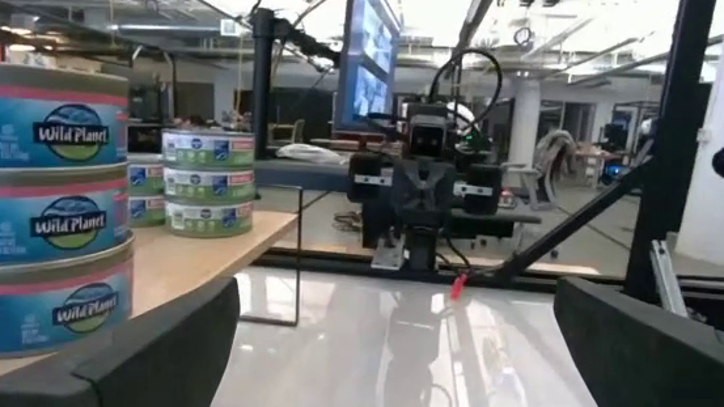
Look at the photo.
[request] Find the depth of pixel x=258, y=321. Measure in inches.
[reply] Approx. 21.7 inches.
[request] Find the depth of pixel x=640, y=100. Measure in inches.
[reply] Approx. 187.4 inches.
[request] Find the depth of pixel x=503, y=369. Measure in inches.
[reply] Approx. 18.6 inches.
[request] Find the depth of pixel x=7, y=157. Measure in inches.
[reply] Approx. 6.7 inches.
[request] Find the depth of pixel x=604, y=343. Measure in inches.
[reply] Approx. 3.5 inches.
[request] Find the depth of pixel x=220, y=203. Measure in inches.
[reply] Approx. 15.4 inches.
